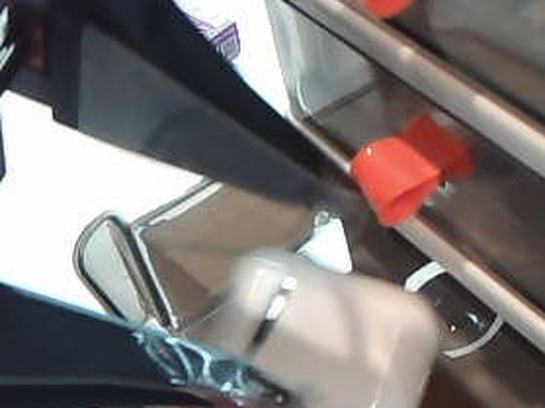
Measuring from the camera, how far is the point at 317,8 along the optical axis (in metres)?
0.181

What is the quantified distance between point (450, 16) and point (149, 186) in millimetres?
295

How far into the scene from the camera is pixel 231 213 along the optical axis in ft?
0.856

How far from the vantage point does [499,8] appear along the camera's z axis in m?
0.135

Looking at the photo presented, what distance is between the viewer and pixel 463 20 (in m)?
0.144

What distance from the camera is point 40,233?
1.370 ft

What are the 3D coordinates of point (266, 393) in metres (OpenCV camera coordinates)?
(-0.001, 0.038, 0.179)

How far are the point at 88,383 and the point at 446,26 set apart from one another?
0.093 m

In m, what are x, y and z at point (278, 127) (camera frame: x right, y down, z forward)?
(0.001, -0.017, 0.205)

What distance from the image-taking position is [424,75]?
0.519 ft

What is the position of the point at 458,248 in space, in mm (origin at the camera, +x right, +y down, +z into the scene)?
(40, 10, 188)

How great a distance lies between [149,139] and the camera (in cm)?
20.2

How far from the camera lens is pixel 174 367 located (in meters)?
0.170

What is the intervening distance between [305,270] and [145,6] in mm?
64

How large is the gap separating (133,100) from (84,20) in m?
0.020

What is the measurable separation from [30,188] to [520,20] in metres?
0.342

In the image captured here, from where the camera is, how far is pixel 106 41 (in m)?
0.186
